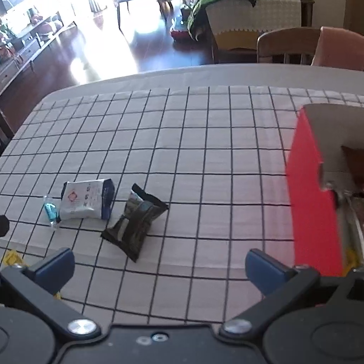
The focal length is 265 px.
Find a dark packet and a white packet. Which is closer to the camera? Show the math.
Dark packet: pixel (136, 226), depth: about 29.2 cm
White packet: pixel (86, 200), depth: about 34.1 cm
Depths: 29.2 < 34.1
Closer to the camera: dark packet
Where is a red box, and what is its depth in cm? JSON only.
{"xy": [309, 196], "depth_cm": 22.6}
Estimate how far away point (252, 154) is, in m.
0.36
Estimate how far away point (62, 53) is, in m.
2.97
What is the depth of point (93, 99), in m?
0.52
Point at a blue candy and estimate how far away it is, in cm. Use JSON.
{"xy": [50, 211], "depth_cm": 34.6}
